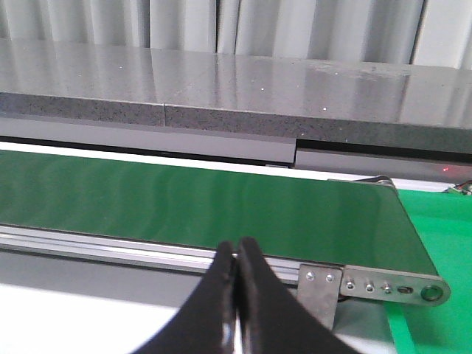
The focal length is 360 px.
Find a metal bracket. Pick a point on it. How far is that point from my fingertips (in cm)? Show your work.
Where the fingertips would meet: pixel (242, 268), depth ~ 11.7 cm
Metal bracket: pixel (318, 280), depth ~ 30.0 cm
Forward = object depth - fingertip depth = 30.0 - 11.7 = 18.3 cm
Right of the fingertips ~ 6.7 cm
Down from the fingertips ~ 6.0 cm
Straight-line distance = sqrt(forward**2 + right**2 + down**2) = sqrt(18.3**2 + 6.7**2 + 6.0**2) = 20.4 cm
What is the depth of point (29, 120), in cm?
65.2
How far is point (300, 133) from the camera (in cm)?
58.1
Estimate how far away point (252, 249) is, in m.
0.104
